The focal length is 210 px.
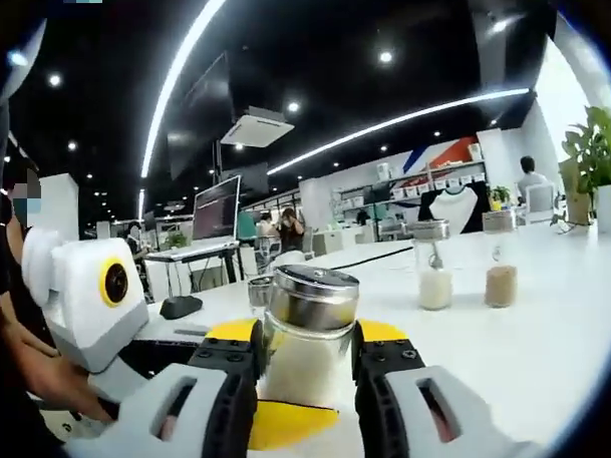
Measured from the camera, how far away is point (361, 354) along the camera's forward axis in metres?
0.070

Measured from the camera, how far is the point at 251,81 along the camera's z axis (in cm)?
232.2

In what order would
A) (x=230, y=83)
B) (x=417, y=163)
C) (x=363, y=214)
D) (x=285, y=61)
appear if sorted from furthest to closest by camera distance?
(x=363, y=214) > (x=417, y=163) > (x=285, y=61) > (x=230, y=83)

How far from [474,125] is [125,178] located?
8.451 meters

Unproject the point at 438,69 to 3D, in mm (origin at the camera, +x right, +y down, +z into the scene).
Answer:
(2004, -2394, 2037)

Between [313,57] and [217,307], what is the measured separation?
2.830m

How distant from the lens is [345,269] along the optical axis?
0.629m

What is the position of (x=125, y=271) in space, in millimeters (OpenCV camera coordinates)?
(-107, 26, 92)

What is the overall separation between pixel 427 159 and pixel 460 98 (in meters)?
2.089

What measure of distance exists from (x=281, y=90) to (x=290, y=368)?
3.329 metres

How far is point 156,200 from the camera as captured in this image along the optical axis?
515.6 cm

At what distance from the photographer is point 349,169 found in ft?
18.964

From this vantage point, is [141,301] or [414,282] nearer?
[141,301]

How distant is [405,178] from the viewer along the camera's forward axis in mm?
4716

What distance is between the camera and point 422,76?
2.291 metres

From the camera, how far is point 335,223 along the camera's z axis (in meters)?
4.303

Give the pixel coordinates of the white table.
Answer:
[550,327]

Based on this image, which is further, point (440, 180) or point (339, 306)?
point (440, 180)
